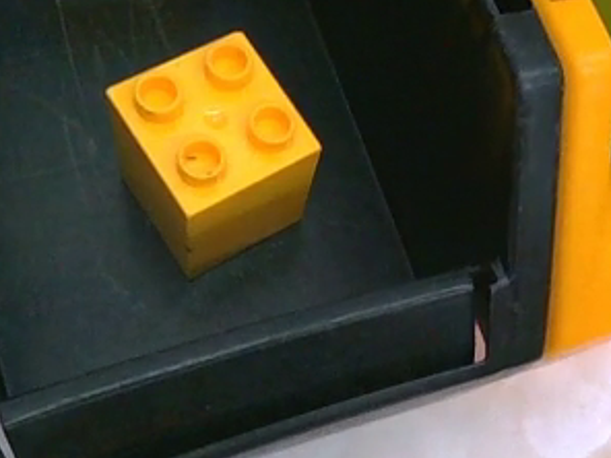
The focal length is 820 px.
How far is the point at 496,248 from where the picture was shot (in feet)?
0.517

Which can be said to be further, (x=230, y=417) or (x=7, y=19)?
(x=7, y=19)

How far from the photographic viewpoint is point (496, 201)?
154 millimetres

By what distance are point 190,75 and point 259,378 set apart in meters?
0.064

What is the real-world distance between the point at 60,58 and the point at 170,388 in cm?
10.5

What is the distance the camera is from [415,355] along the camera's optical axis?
161mm

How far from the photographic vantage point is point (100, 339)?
0.618 ft

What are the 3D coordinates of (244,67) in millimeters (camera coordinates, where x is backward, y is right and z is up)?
(-173, -12, 33)

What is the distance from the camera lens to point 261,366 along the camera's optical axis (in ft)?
0.497

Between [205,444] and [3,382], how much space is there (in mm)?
54

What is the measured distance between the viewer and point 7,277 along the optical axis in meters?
0.191

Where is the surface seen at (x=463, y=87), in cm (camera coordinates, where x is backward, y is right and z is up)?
(-15.7, 3.1, 2.7)

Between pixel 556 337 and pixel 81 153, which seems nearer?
pixel 556 337

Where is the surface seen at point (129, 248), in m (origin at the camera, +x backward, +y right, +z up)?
(-0.198, -0.041, -0.005)

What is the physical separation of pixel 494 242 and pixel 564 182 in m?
0.018

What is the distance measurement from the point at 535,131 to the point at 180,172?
0.223 feet

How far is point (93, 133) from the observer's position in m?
0.208

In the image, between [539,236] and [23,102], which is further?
[23,102]

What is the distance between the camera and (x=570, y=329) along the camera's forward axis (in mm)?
167

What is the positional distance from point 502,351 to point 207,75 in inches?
3.25

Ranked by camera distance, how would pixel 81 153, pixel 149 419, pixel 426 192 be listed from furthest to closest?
pixel 81 153 → pixel 426 192 → pixel 149 419

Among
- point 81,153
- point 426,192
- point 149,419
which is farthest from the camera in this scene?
point 81,153

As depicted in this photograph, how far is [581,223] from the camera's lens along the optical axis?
0.506ft
